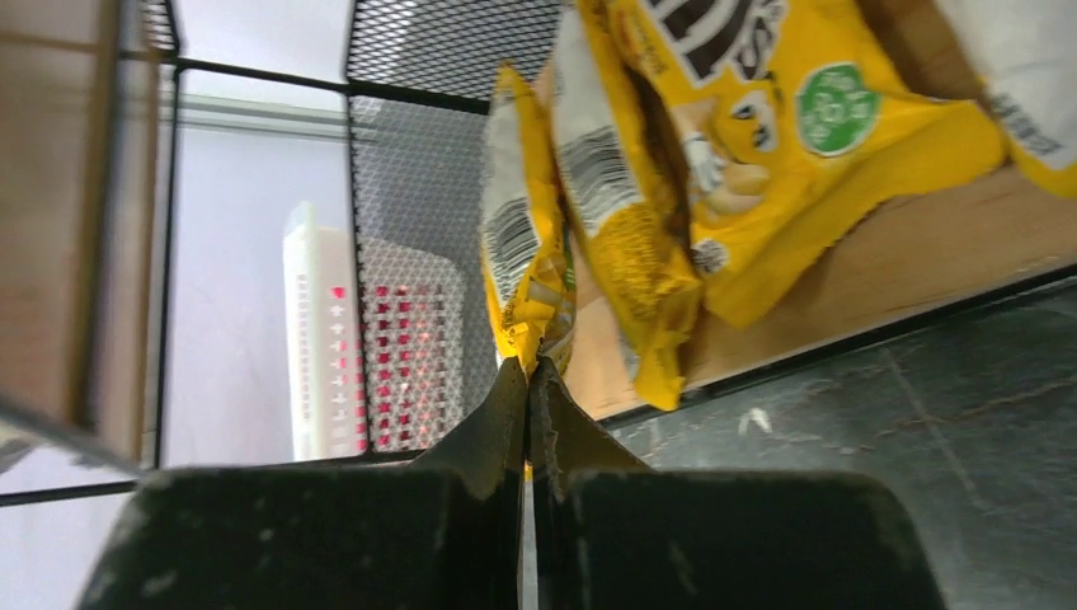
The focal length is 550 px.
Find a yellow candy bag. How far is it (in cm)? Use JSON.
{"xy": [615, 178], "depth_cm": 14.3}
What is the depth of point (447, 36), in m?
0.407
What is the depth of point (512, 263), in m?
0.155
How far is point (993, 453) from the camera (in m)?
0.106
